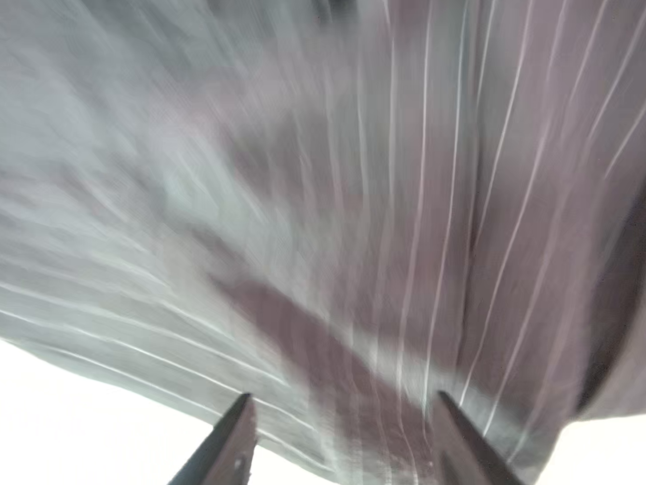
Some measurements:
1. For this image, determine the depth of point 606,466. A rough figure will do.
12 centimeters.
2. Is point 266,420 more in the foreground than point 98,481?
Yes.
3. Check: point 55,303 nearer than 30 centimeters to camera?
Yes.
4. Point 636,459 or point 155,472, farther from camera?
Point 155,472.
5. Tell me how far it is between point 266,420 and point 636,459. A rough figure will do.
17 centimeters.
